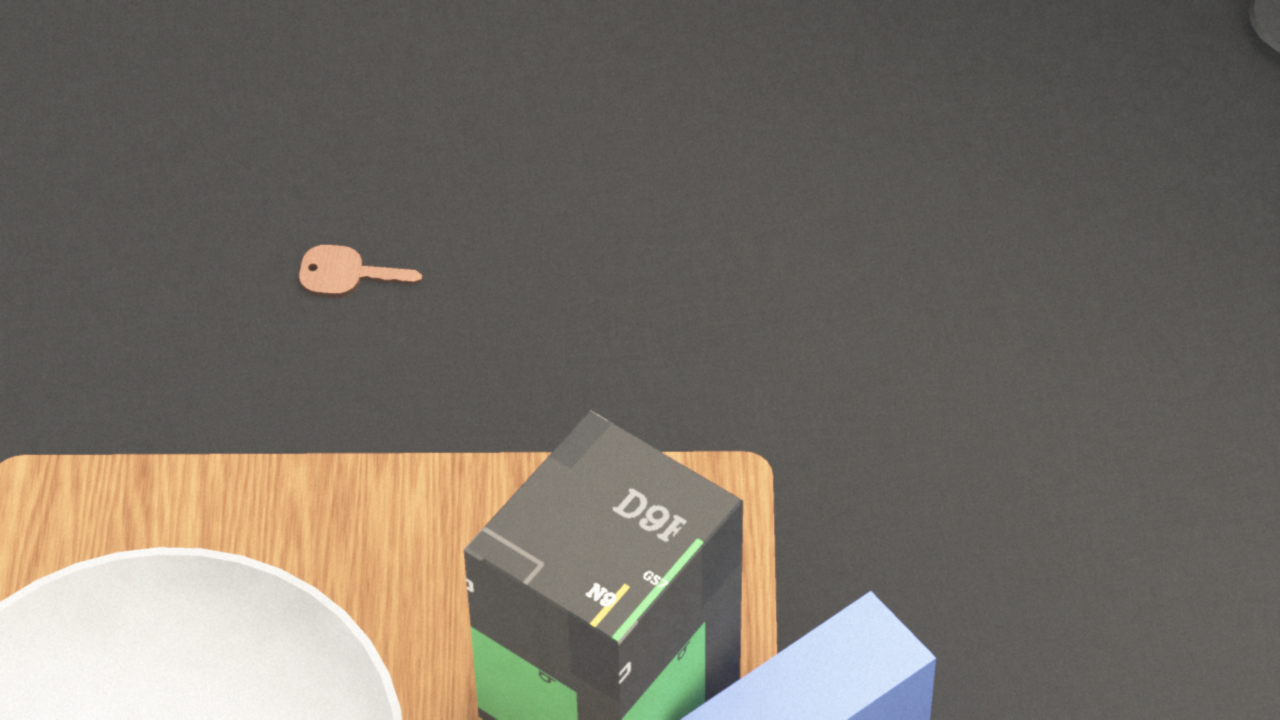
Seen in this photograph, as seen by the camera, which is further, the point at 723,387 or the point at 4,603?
the point at 723,387

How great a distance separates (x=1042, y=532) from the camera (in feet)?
4.62

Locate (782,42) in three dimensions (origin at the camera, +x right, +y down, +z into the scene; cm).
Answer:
(6.0, -13.3, 155.6)

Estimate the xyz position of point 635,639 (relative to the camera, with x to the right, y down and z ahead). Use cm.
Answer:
(-0.1, 9.3, 123.6)

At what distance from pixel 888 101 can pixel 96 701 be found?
16.48 inches

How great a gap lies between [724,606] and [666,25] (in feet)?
1.15

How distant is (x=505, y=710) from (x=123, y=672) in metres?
0.15

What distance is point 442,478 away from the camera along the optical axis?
1.42 meters

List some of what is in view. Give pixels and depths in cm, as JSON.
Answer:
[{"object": "key", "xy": [344, 272], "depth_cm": 148.2}]

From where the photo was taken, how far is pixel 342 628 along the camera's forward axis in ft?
4.39

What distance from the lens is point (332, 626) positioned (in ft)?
4.41

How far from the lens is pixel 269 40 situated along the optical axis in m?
1.56

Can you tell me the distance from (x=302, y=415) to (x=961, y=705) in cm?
28.2

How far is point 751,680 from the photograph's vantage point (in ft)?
4.28

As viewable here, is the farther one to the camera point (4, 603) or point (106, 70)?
point (106, 70)

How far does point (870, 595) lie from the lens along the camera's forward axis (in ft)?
4.35

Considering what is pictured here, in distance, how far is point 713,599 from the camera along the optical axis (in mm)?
1282
